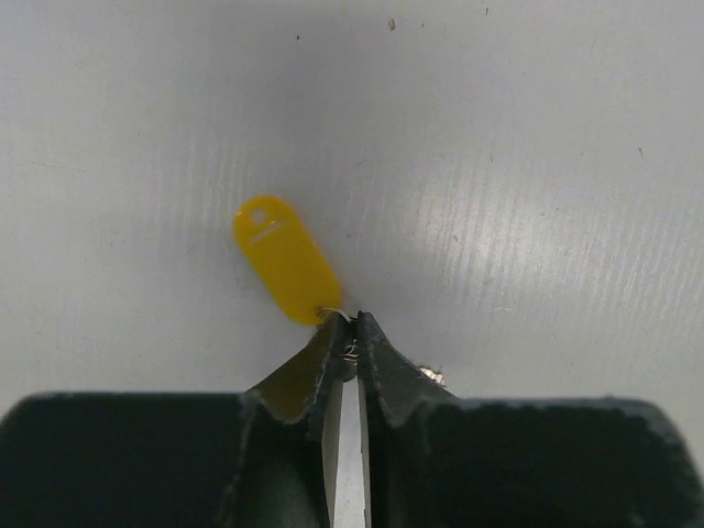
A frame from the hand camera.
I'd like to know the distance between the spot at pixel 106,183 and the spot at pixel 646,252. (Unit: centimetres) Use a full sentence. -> A straight line from the spot at pixel 106,183 to the spot at pixel 646,252 would be 18.7 centimeters long.
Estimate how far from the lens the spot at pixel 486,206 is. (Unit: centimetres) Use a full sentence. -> Seen from the camera, the spot at pixel 486,206 lies at a depth of 14.5 centimeters.
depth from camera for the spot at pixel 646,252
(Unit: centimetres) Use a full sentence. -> Seen from the camera, the spot at pixel 646,252 lies at a depth of 14.8 centimeters.
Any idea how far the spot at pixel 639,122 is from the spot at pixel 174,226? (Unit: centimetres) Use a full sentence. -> The estimated distance from the spot at pixel 174,226 to the spot at pixel 639,122 is 15.8 centimeters.
